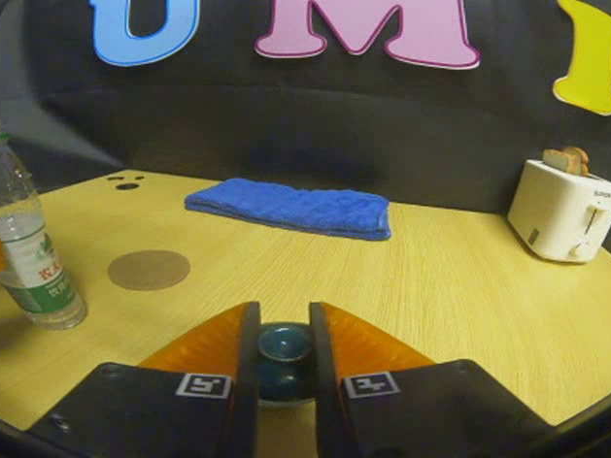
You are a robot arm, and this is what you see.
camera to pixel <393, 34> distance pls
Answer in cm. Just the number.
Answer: 34.2
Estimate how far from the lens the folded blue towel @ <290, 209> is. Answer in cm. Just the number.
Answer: 47.9
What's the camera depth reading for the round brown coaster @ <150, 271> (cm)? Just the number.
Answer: 30.1
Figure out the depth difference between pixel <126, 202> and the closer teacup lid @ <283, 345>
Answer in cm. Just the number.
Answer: 35.8
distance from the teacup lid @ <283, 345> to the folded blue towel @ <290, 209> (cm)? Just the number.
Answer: 37.5
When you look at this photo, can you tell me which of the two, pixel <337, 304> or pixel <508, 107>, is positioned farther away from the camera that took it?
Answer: pixel <508, 107>
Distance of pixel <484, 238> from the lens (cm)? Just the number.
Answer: 45.1
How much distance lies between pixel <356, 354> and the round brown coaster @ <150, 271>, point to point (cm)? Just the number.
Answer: 28.3
